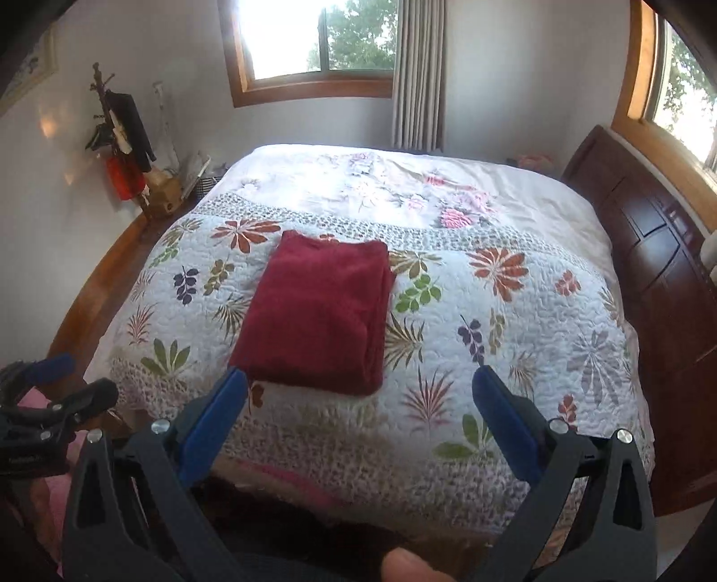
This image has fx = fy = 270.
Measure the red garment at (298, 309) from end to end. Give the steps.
Actual span ≈ 22.9 cm
Opposite edges: (250, 303), (385, 320)
Span in pixels = √((385 − 250)² + (320 − 303)²) = 136 px
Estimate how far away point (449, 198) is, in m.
1.023
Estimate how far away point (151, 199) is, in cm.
192.6
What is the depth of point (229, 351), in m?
0.446
